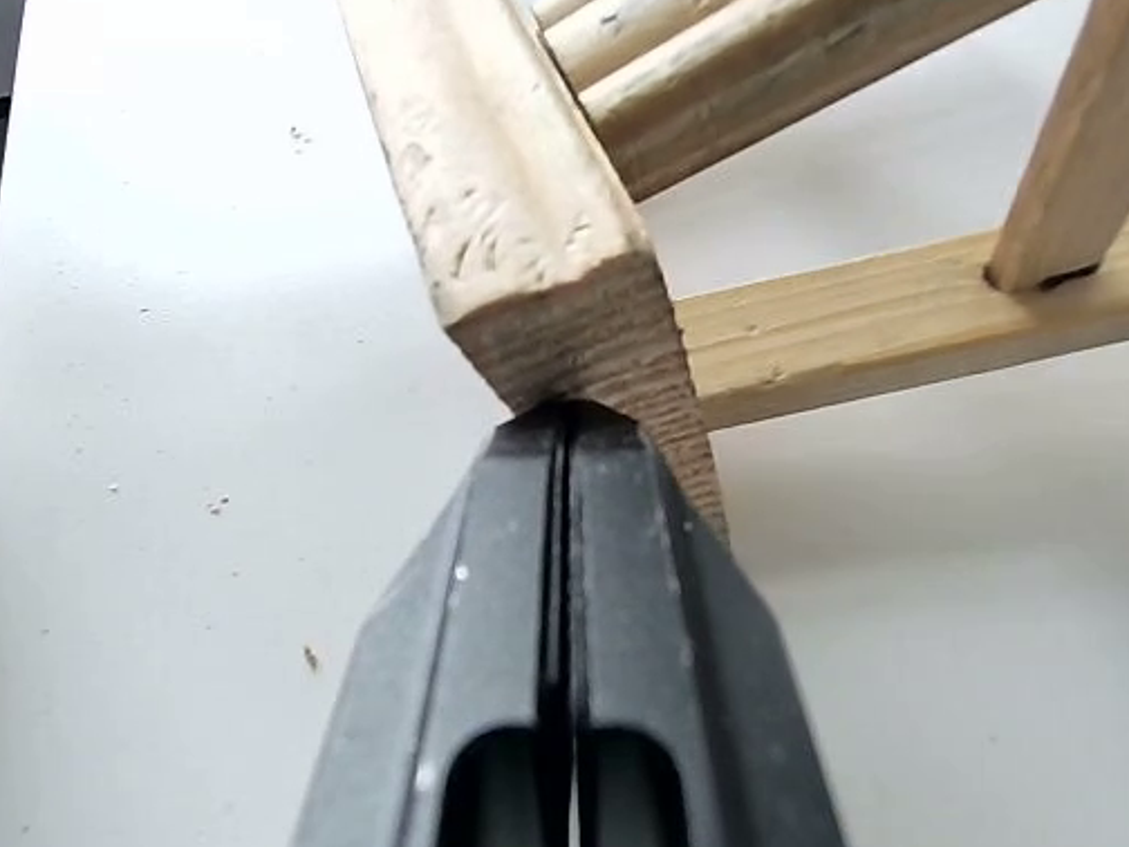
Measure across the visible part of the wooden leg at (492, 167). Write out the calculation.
Physical size ≈ 2.6 cm
Endpoints: (402, 199), (590, 134)
Size in pixels = sqrt((590 - 402)^2 + (199 - 134)^2) = 199 px
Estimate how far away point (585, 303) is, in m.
0.082
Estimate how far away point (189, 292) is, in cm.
25.1
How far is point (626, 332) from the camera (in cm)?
8.8
